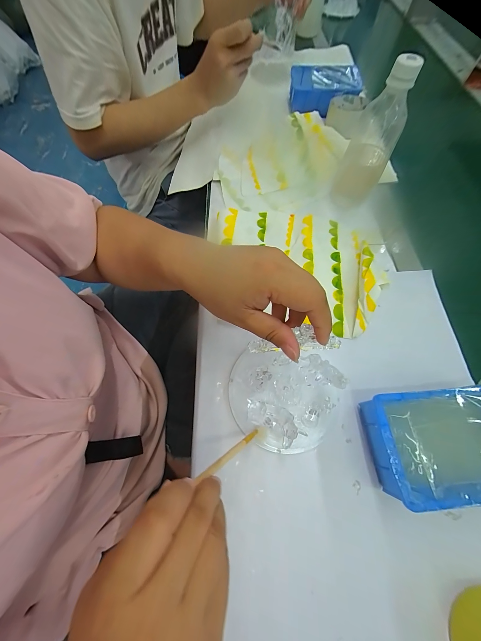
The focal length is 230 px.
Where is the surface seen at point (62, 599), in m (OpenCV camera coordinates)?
(-0.211, 0.332, 0.275)

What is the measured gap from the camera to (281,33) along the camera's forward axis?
538 mm

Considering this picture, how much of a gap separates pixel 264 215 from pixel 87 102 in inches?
13.99

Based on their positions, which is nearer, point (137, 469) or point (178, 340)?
point (137, 469)

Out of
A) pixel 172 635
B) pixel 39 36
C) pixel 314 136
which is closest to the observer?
pixel 172 635

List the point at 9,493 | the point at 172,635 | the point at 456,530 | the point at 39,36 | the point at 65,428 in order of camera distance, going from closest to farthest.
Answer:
the point at 172,635, the point at 9,493, the point at 65,428, the point at 456,530, the point at 39,36

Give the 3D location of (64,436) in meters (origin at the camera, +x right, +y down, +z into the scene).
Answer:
(-0.145, 0.096, 0.190)

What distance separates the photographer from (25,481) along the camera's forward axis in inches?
6.29

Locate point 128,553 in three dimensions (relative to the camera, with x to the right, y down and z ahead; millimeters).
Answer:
(-52, 109, 108)

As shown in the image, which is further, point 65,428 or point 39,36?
point 39,36

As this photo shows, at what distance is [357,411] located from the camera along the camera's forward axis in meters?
0.275

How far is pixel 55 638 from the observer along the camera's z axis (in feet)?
0.885

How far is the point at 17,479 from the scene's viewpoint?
0.157 metres

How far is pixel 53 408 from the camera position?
18.3 cm

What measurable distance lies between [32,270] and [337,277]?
1.177ft

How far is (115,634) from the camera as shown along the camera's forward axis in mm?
98

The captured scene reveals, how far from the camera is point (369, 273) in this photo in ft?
1.030

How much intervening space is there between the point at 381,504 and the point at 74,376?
1.055 ft

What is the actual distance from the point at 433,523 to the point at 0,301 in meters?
0.429

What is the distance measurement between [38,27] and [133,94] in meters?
0.144

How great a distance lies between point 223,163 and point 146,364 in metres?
0.413

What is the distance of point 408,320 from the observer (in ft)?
1.136
